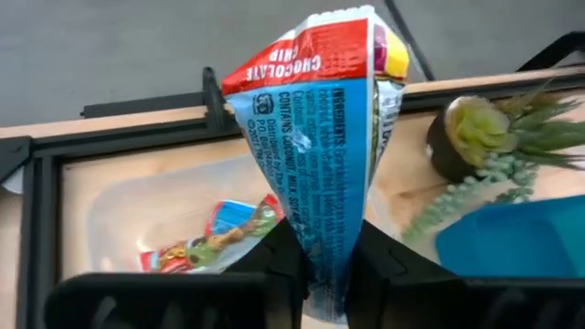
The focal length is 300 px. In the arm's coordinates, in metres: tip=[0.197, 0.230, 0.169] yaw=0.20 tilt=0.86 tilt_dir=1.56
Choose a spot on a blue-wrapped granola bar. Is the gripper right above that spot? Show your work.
Blue-wrapped granola bar: pixel (322, 137)
Going straight down, the gripper lands at: (322, 219)
Error right in the image ≈ -0.016 m
Error up in the image ≈ -0.001 m
Image right, in the arm's axes = (cos(yaw), sin(yaw)) = (cos(0.20), sin(0.20)) = (0.980, 0.199)
Image up, in the arm's axes = (-sin(yaw), cos(yaw)) = (-0.199, 0.980)
Move = error right × image right + error up × image up = -0.016 × (0.980, 0.199) + (-0.001) × (-0.199, 0.980) = (-0.015, -0.004) m
Goal = tip + move = (0.197, 0.230) + (-0.015, -0.004) = (0.182, 0.226) m
Length of the move = √((-0.015)² + (-0.004)²) = 0.016 m
Lined up (within 0.02 m)? 0.016 < 0.02, so yes
